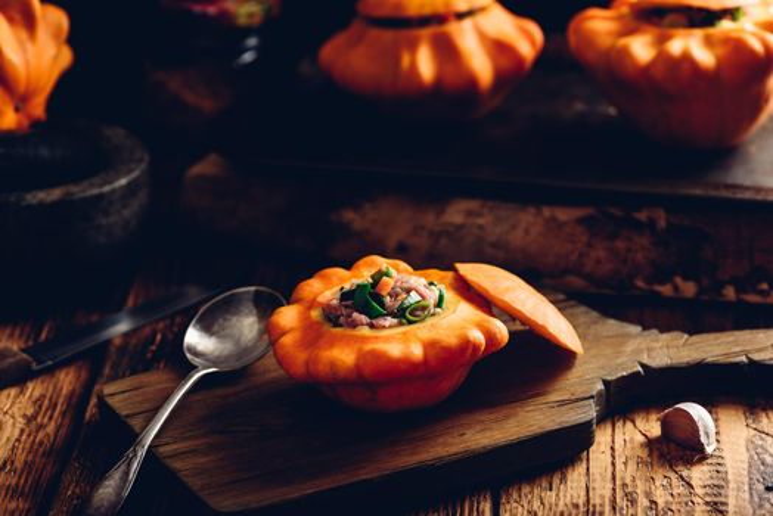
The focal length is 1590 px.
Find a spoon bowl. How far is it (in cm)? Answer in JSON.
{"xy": [232, 329], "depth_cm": 85.6}
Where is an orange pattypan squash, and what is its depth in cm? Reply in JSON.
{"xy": [384, 351], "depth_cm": 74.8}
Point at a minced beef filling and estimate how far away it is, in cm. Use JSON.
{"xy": [385, 301], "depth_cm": 78.2}
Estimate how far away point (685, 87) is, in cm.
90.8
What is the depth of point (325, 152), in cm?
99.5
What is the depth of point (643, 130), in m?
0.976
